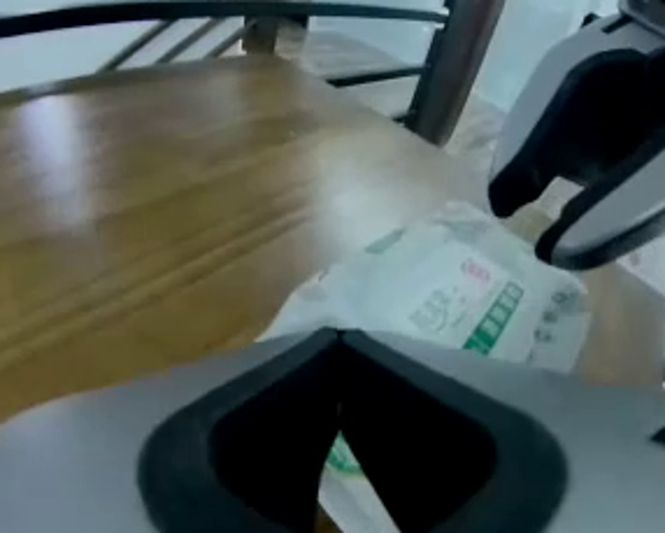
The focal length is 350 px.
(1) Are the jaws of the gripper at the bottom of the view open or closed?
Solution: Closed, with the tips touching
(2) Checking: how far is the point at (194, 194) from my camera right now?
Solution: approx. 24.4 centimetres
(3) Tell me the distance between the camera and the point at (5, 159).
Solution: approx. 21.3 centimetres
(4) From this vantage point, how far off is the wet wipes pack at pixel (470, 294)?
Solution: approx. 17.0 centimetres
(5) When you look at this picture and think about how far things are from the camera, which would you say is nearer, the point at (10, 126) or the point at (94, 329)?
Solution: the point at (94, 329)
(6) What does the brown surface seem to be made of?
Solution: Glossy wood
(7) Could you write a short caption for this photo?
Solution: A gripper hovers over a white plastic packet with green markings on a wooden surface, with another gripper at the right.
